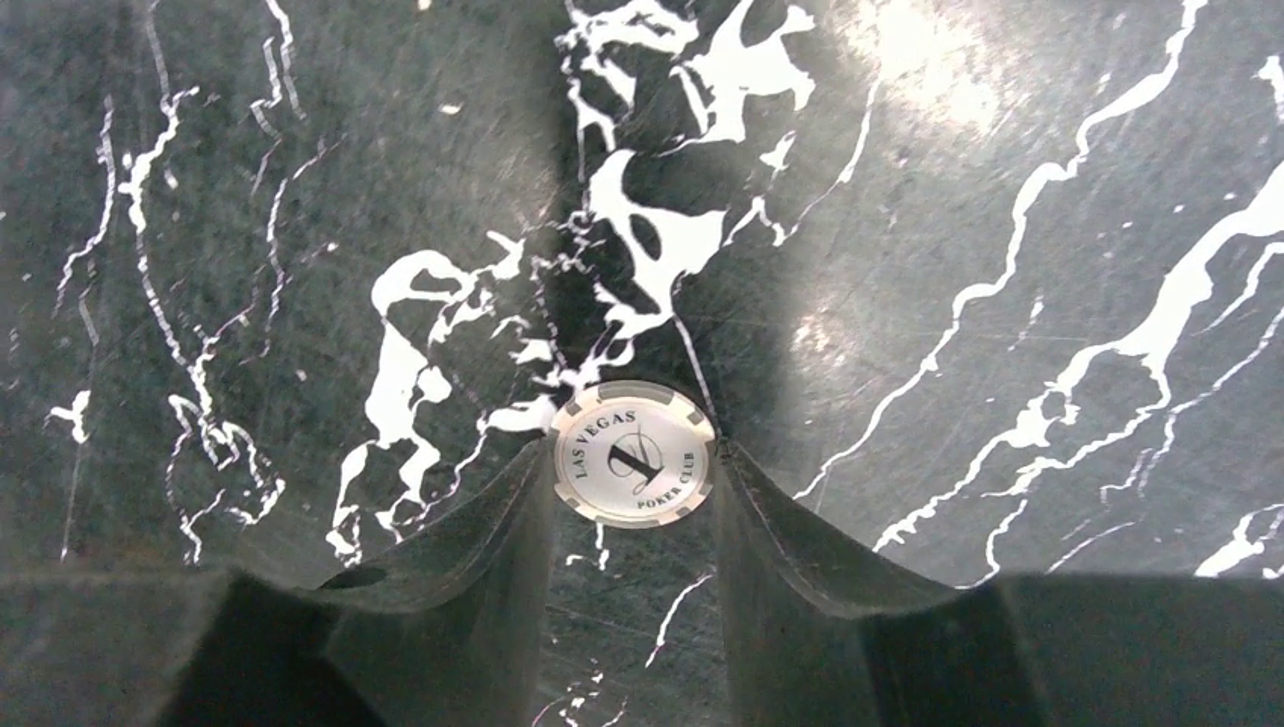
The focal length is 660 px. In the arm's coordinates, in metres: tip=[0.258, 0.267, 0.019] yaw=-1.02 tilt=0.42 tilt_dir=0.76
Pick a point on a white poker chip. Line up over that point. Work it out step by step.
White poker chip: pixel (630, 435)
Where the gripper would land: (634, 454)
Error right in the image ≈ 0.000 m
Error up in the image ≈ 0.006 m
Image right, in the arm's axes = (cos(yaw), sin(yaw)) = (cos(-1.02), sin(-1.02)) = (0.523, -0.852)
Image up, in the arm's axes = (-sin(yaw), cos(yaw)) = (0.852, 0.523)
Move = error right · image right + error up · image up = 0.000 · (0.523, -0.852) + 0.006 · (0.852, 0.523) = (0.005, 0.003) m
Target = tip + move = (0.258, 0.267) + (0.005, 0.003) = (0.263, 0.270) m
Length of the move = √(0.005² + 0.003²) = 0.006 m
Lined up already (within 0.02 m)? 0.006 < 0.02, so yes
